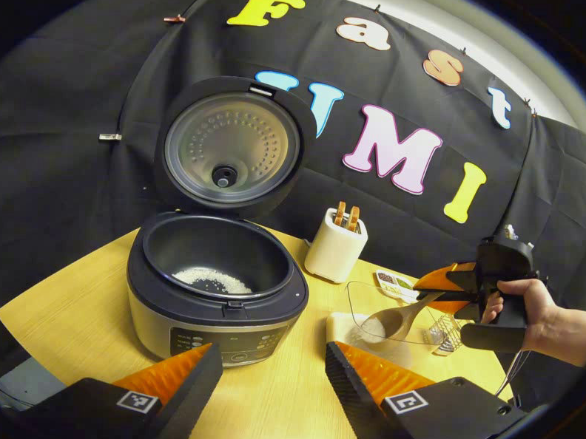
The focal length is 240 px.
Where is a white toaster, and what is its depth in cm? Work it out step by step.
Location: (335, 249)
Edge pixels: (314, 237), (358, 256)
Apparent size = sqrt((358 - 314)^2 + (256 - 237)^2) = 48 px
True size: about 12.6 cm
Depth = focal length * true size / apparent size = 240 * 12.6 / 48 = 63.0 cm
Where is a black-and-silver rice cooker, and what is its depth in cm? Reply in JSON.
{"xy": [215, 294], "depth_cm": 22.3}
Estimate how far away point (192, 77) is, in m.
0.660
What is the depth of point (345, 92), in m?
0.678
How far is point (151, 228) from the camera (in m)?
0.286
